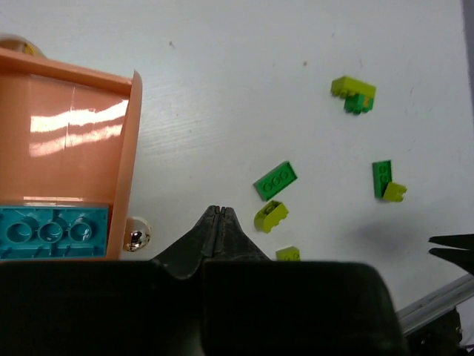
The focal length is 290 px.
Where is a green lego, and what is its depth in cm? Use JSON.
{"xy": [270, 185], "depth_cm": 43.8}
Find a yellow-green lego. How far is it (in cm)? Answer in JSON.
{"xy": [274, 211], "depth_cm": 41.6}
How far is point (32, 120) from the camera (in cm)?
18.3
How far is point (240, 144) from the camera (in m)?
0.425
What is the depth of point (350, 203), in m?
0.502
